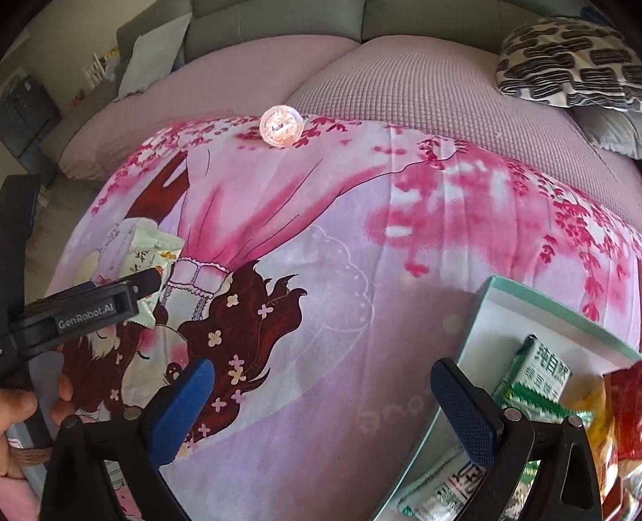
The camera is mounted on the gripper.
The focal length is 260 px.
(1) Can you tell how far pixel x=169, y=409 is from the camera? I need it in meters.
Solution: The camera is 0.063 meters from pixel x=169, y=409.
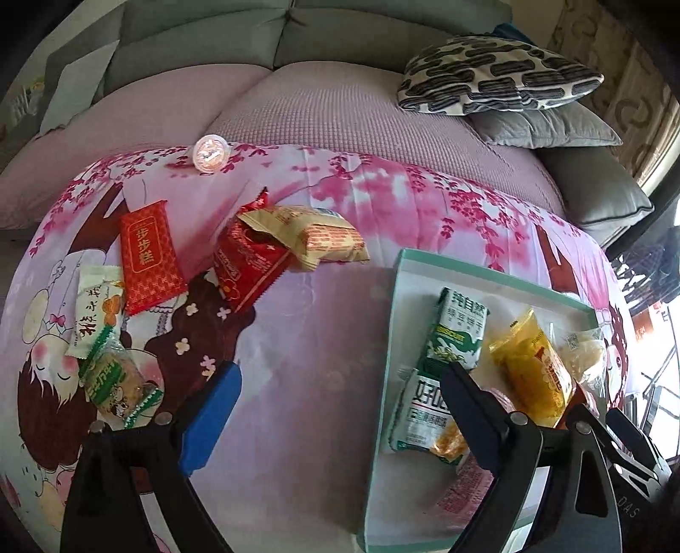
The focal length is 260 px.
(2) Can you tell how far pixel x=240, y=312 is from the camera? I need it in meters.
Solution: The camera is 0.192 meters from pixel x=240, y=312.
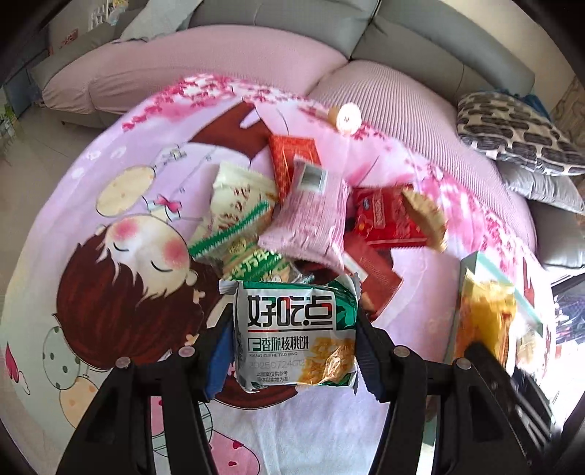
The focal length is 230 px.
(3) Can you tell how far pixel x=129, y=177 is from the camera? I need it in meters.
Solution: The camera is 0.174 meters from pixel x=129, y=177.
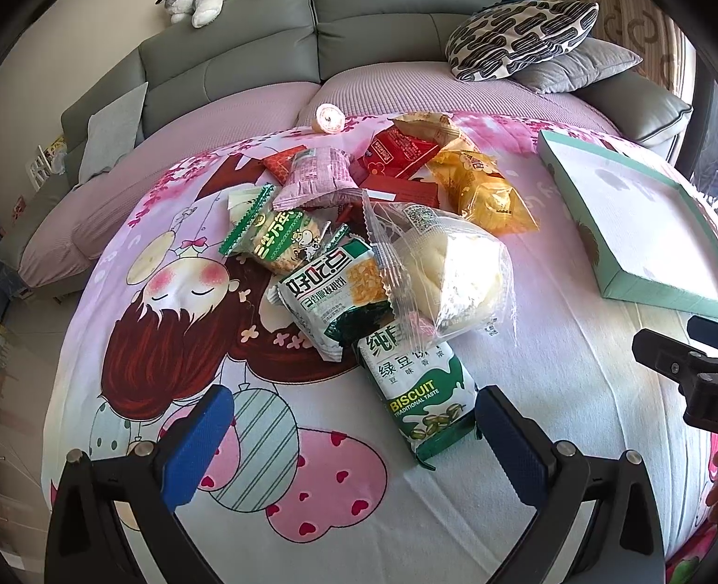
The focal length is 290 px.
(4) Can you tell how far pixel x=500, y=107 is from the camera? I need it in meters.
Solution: The camera is 0.386 meters from pixel x=500, y=107.
